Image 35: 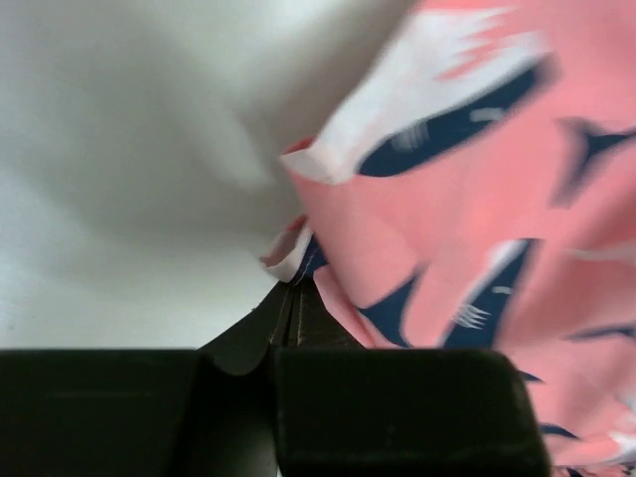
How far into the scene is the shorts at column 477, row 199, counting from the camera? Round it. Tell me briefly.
About 15 cm from the camera.
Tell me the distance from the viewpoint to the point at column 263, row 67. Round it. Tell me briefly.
Maybe 12 cm.
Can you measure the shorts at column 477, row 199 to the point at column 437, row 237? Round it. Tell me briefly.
approx 2 cm
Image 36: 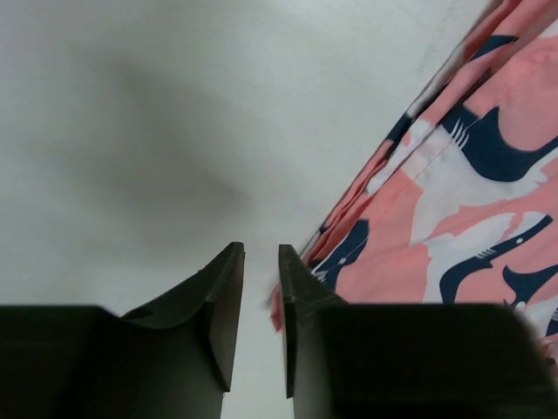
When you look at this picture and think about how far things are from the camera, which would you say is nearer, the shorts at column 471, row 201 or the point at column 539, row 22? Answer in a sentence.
The point at column 539, row 22 is nearer.
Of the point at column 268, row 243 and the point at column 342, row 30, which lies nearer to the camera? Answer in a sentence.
The point at column 342, row 30 is closer to the camera.
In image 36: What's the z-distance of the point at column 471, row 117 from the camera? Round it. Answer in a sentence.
The camera is 18 cm from the point at column 471, row 117.
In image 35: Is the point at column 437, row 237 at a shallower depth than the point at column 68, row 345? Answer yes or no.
yes
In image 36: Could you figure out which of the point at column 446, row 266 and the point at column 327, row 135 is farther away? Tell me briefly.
The point at column 446, row 266, I'd say.
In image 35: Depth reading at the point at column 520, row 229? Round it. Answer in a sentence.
It's roughly 16 cm from the lens.
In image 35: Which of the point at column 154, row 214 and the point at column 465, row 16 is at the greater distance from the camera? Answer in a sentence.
The point at column 154, row 214 sits farther back.
